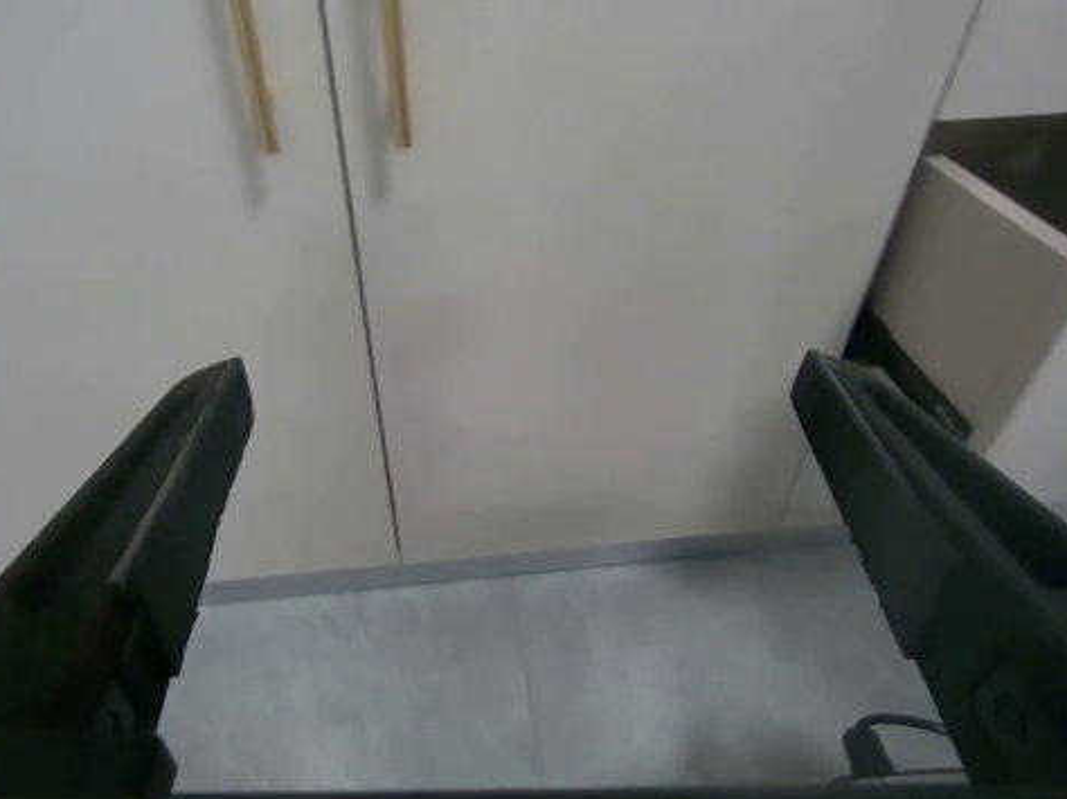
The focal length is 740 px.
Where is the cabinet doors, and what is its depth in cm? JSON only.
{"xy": [608, 271], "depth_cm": 54.5}
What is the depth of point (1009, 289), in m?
0.477
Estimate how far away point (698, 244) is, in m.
0.541
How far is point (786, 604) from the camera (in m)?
0.846
